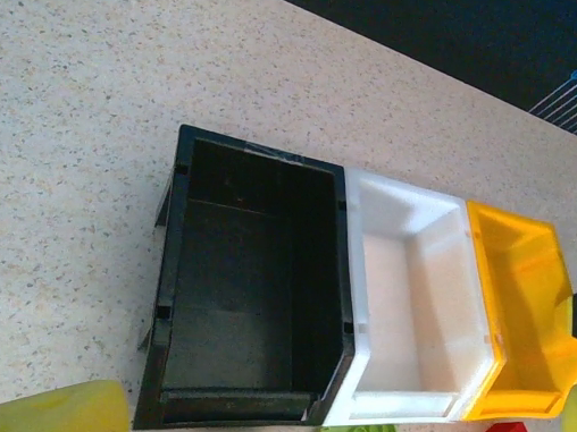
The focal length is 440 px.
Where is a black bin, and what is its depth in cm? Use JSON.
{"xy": [247, 278], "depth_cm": 34.4}
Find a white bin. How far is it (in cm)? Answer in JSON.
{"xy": [410, 299], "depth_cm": 40.7}
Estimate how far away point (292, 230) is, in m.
0.375
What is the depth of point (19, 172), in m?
0.295
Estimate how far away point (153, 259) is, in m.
0.316
